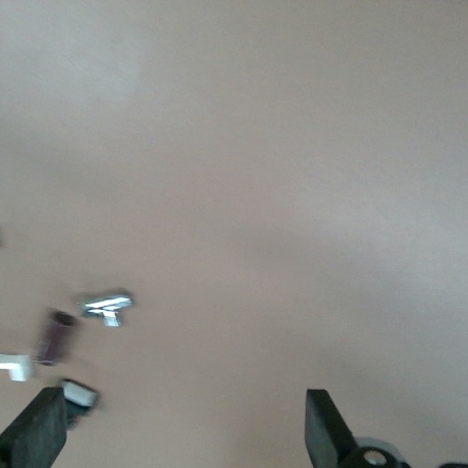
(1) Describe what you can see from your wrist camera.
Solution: A mostly bare, pale beige-grey surface with soft, blurry reflections fills the view. A few small items sit near the left edge, including a shiny silver T-shaped piece, a dark purplish-brown cylinder, a white piece and a dark object with a pale top. Two black gripper fingers reach in from the bottom of the picture.
(2) How far off are the gripper fingertips from the point at (58, 335)?
Solution: 36.3 cm
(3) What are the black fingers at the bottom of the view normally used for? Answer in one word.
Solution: Gripping
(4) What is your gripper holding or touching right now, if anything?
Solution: The gripper doesn't appear to be holding anything, as the space between its fingers is empty.
